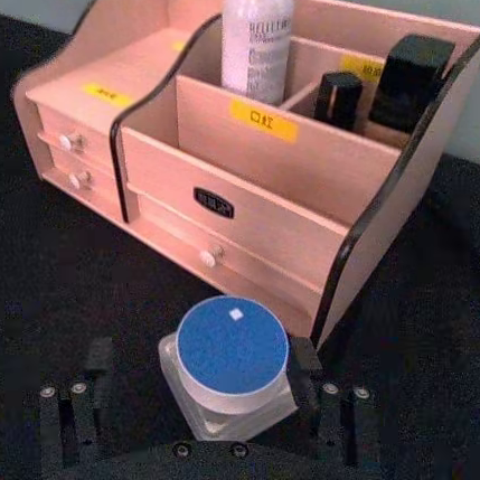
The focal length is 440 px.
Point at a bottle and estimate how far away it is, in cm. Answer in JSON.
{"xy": [261, 21], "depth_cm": 26.3}
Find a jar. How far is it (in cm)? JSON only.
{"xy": [231, 360], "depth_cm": 20.4}
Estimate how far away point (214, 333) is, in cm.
21.5
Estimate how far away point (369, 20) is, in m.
0.31
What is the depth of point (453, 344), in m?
0.26
